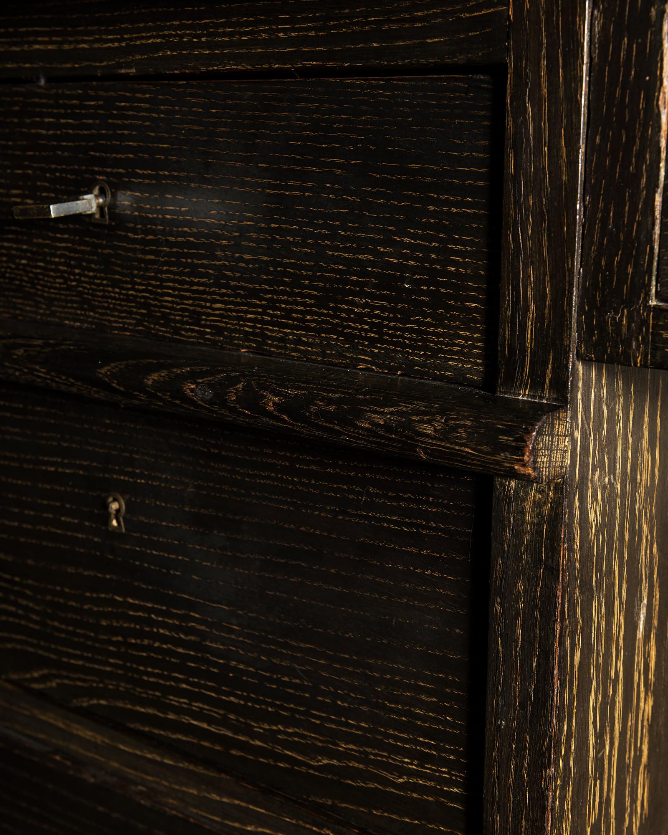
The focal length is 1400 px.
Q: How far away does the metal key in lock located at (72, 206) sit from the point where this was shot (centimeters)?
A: 54.5 cm
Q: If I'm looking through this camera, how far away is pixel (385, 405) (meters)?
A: 0.484 m
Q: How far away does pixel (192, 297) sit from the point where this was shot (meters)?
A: 0.540 m
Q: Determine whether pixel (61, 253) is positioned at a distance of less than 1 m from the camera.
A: Yes
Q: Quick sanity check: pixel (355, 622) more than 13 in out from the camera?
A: Yes
